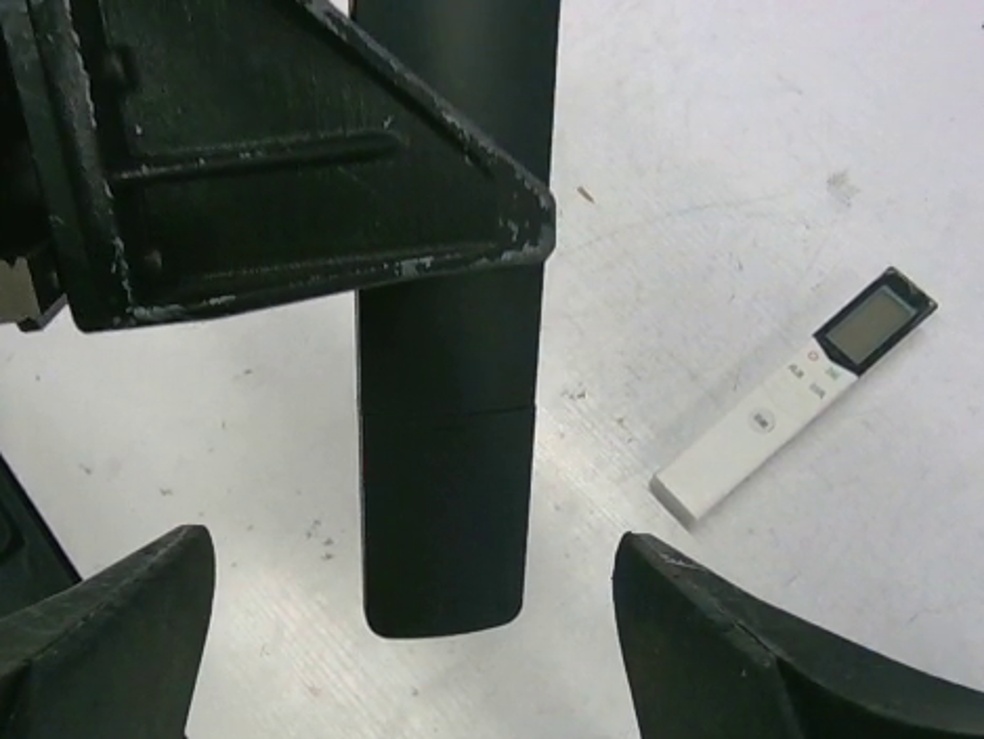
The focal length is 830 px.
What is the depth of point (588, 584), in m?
0.401
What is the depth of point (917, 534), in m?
0.378
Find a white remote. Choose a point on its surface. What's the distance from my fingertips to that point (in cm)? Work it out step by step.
Where the fingertips would meet: at (409, 550), depth ≈ 14.9 cm
White remote: at (888, 307), depth ≈ 37.9 cm
Forward = object depth - fingertip depth = 37.9 - 14.9 = 23.0 cm
Right of the fingertips ≈ 21.7 cm
Down from the fingertips ≈ -8.3 cm
Distance = √(forward² + right² + down²) = √(23.0² + 21.7² + (-8.3)²) = 32.7 cm
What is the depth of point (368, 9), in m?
0.143
